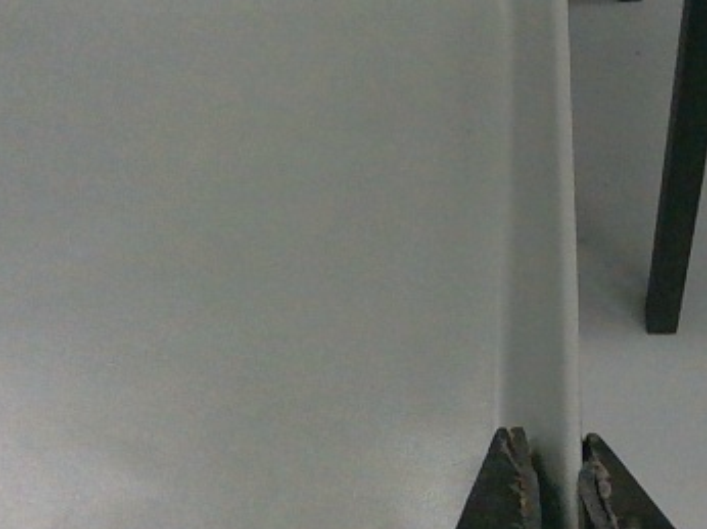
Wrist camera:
In this image, is the surface at (403, 485) over 14 cm away from the camera? Yes or no? No.
The surface at (101, 158) to the surface at (166, 166), how far? About 1.1 cm.
Which one's nearer, the surface at (426, 170) or the surface at (105, 21)? The surface at (426, 170).
I need the actual distance from the surface at (403, 485) to the surface at (426, 170), not the on-screen one. About 5.1 cm.
Checking: how far is the surface at (258, 184) from the surface at (440, 411)? About 4.9 cm.
What distance separates the surface at (440, 411) from the camera? About 11.0 cm.
